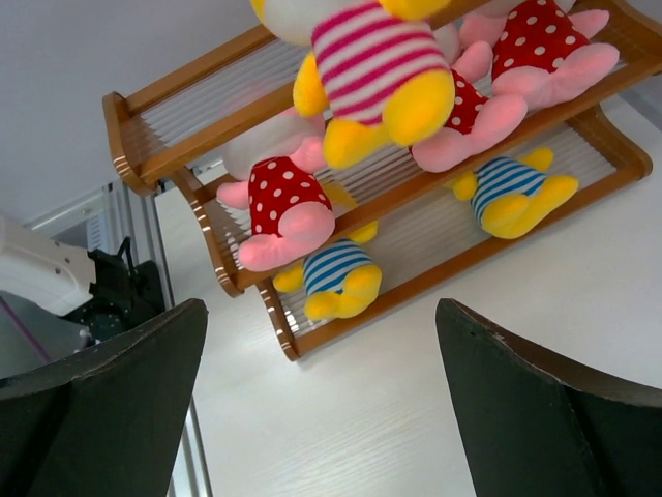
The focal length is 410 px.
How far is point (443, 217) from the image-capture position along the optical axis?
1.780 ft

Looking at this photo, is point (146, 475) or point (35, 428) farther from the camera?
point (146, 475)

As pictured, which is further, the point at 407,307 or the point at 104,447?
the point at 407,307

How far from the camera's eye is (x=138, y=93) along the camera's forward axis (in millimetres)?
349

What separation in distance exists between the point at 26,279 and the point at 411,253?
43.4cm

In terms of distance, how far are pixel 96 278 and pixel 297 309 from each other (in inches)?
9.41

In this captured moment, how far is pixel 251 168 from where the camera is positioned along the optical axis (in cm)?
37.7

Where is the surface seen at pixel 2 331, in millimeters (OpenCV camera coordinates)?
(-526, 128, 641)

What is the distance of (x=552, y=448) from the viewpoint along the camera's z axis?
74 mm

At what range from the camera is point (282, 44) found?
0.336 meters

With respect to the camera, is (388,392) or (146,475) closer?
(146,475)

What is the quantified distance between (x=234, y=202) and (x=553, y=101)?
0.323m

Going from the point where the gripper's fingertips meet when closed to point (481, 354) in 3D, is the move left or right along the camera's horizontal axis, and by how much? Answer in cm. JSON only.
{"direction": "right", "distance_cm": 4.4}

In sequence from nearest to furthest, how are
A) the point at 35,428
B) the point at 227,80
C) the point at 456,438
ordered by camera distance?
the point at 35,428, the point at 227,80, the point at 456,438

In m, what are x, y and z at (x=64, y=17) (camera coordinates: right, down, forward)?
(-0.345, -0.304, 0.519)

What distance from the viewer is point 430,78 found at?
0.216 m

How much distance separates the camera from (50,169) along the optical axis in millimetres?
682

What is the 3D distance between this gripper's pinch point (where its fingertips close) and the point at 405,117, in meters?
0.126

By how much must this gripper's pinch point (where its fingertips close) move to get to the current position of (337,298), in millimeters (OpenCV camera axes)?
(11, 31, 298)

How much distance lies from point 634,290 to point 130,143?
1.738 ft

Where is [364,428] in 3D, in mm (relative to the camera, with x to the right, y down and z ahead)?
(38, 200, 459)

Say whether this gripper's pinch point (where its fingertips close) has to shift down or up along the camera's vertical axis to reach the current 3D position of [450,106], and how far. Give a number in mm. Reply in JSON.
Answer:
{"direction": "up", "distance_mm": 100}

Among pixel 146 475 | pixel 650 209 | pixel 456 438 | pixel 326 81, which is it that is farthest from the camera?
pixel 650 209

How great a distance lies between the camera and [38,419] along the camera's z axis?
0.204ft

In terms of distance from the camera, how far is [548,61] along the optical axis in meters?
0.353

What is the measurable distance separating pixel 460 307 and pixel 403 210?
44.1 centimetres

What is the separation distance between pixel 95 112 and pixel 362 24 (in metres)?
0.575
